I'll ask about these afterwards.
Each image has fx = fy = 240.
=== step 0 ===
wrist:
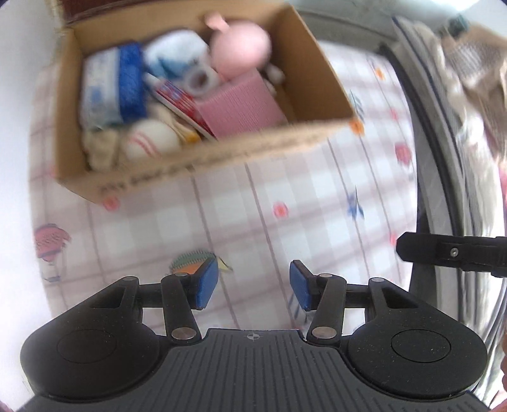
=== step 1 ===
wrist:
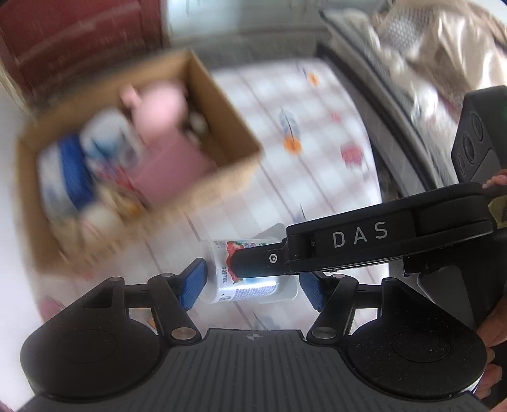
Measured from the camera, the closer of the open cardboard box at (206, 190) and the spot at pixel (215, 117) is the open cardboard box at (206, 190).
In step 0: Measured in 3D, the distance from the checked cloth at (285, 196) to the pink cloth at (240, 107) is 0.130 m.
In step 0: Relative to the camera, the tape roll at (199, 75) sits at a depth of 0.264 m.
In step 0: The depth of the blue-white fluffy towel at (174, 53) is 0.243 m.
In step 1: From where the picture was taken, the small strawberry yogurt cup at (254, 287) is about 0.141 m away.
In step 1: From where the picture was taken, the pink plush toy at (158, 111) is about 0.295 m away.
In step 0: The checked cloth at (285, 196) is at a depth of 0.316 m.
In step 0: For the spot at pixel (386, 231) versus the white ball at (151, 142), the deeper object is the spot at pixel (386, 231).
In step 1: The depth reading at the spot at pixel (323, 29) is 1.297 m.
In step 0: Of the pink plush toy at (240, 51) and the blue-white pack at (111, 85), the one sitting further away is the pink plush toy.
